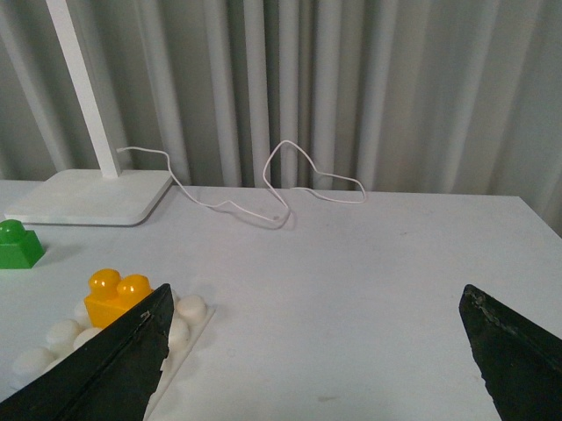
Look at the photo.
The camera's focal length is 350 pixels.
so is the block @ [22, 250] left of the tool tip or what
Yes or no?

Yes.

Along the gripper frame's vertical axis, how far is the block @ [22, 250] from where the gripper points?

0.175m down.

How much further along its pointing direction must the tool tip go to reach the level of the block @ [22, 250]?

0.260m.

